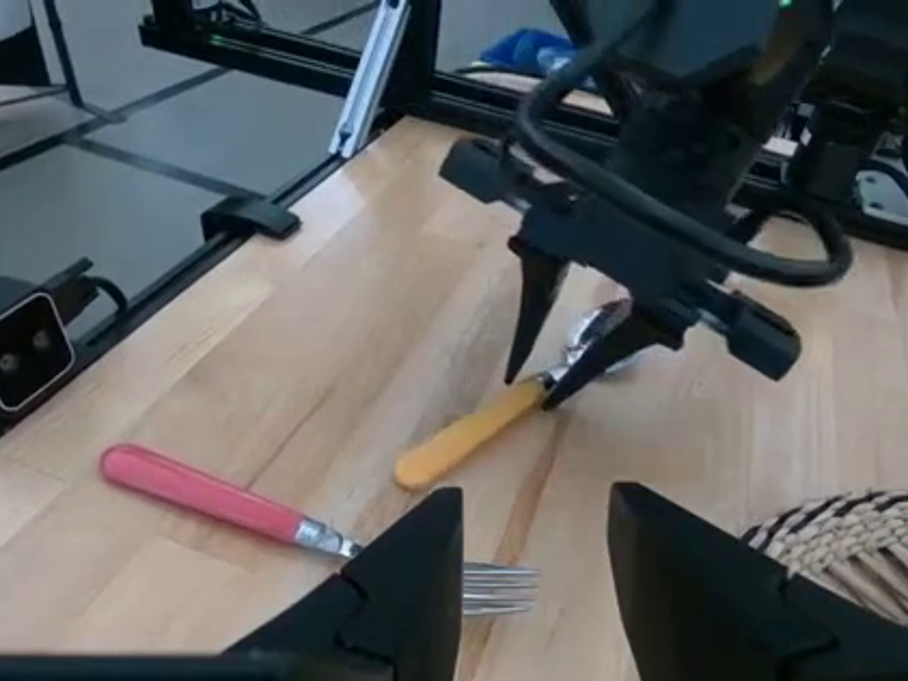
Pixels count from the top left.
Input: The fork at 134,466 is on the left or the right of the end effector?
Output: left
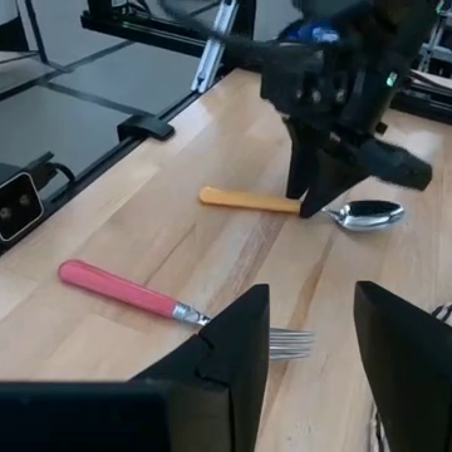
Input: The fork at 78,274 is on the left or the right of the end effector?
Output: left
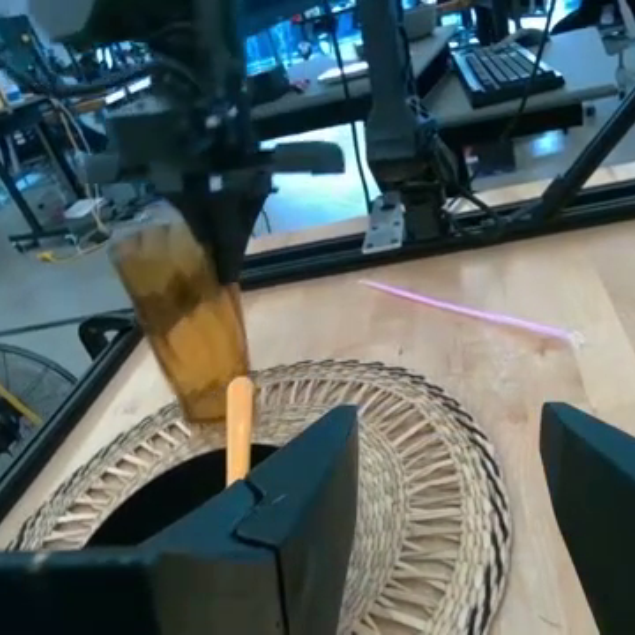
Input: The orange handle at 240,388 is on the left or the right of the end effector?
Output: left
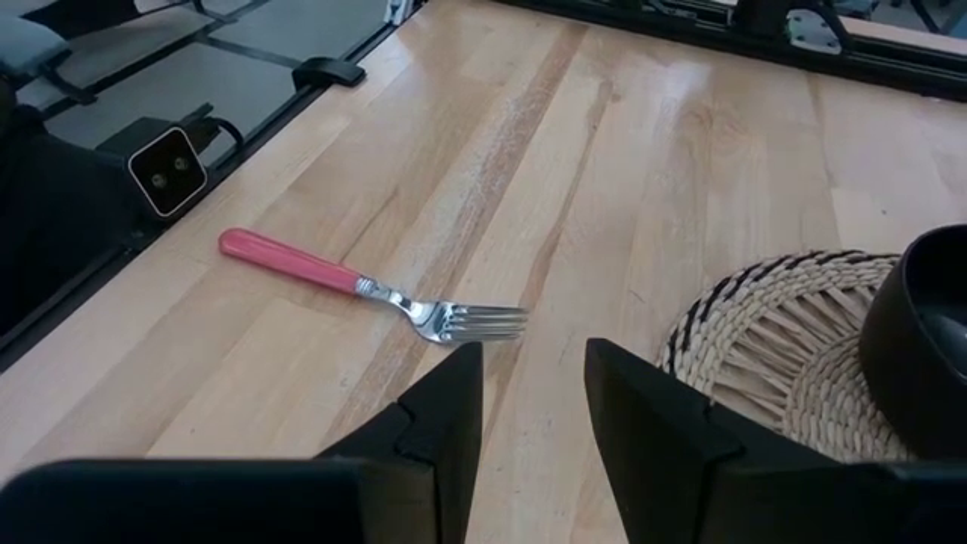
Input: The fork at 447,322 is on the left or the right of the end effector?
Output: left
